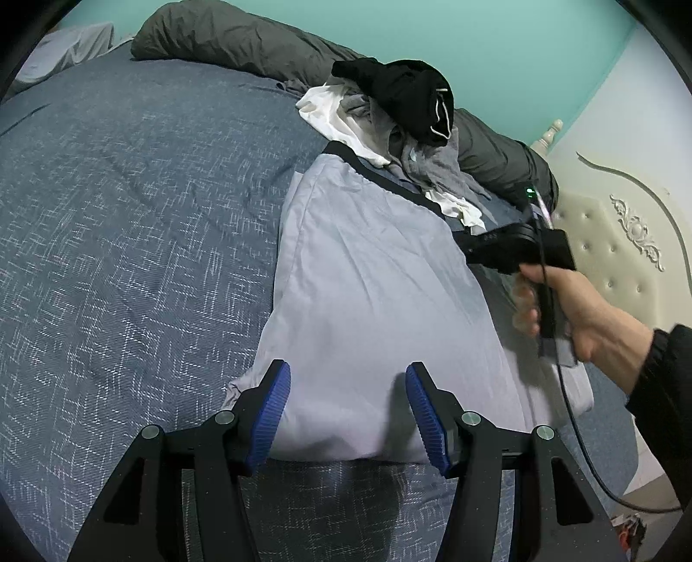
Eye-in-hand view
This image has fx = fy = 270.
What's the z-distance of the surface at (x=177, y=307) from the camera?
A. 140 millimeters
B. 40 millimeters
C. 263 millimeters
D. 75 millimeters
A
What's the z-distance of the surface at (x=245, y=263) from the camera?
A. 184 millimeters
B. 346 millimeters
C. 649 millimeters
A
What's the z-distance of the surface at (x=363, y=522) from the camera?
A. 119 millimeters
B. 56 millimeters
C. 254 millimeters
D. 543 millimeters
A
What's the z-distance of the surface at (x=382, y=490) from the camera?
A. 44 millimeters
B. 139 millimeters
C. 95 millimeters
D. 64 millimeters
B
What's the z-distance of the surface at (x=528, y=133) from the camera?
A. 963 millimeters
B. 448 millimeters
A
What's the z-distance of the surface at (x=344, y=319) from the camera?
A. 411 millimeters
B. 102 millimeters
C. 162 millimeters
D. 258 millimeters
C
